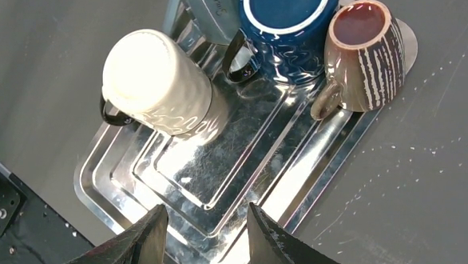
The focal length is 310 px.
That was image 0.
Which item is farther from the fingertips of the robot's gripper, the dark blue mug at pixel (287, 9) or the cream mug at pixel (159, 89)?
The dark blue mug
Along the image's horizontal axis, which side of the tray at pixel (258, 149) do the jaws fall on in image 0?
Left
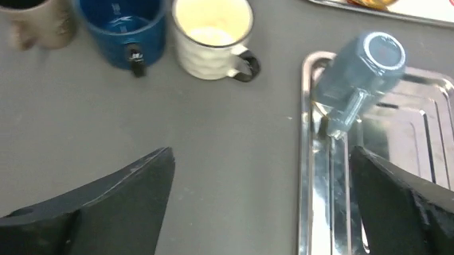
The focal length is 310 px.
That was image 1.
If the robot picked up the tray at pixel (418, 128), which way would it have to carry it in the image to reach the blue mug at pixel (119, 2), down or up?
Up
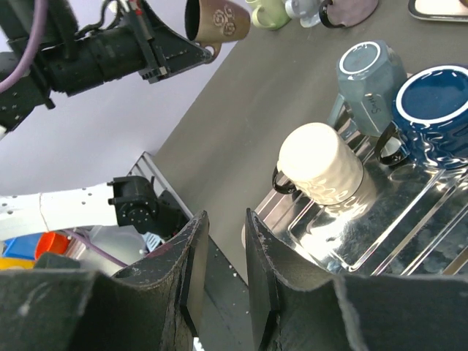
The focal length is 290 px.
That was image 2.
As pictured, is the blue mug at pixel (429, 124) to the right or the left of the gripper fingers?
Right
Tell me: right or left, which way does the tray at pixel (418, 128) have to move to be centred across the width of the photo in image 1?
Left
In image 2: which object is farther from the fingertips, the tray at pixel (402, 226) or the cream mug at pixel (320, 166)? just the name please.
The tray
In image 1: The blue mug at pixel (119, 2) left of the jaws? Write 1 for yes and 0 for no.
1
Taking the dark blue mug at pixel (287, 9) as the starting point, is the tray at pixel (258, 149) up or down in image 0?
Down
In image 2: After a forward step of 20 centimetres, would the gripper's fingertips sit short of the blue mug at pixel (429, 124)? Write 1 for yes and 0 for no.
0
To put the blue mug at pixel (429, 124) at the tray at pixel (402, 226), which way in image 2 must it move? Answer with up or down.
Down
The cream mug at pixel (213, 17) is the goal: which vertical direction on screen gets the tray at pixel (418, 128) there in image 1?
Up
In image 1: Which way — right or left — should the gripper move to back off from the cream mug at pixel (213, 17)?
Right
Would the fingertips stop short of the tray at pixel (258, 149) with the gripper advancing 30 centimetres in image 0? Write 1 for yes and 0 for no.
0
